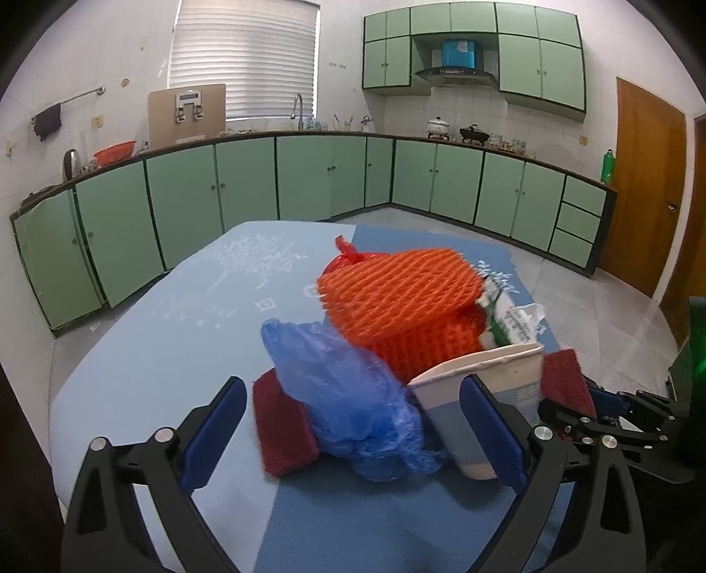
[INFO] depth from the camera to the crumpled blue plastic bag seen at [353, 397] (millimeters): 129
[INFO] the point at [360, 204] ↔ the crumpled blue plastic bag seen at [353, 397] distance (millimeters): 2439
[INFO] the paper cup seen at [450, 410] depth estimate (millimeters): 142
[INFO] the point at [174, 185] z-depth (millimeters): 1173
